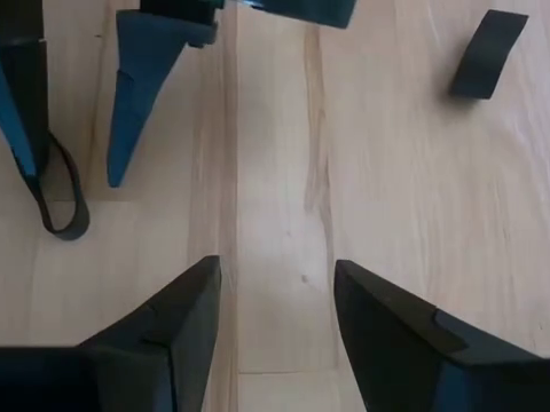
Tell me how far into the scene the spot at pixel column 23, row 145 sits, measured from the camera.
Approximately 0.136 meters
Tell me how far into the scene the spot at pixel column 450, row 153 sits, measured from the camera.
Approximately 0.209 meters
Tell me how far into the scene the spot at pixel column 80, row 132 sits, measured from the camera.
Approximately 0.178 meters
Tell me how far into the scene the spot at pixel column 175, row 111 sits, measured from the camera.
Approximately 0.188 meters
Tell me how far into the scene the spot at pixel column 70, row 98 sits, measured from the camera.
Approximately 0.180 meters
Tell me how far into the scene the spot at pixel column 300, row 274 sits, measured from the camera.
Approximately 0.180 meters
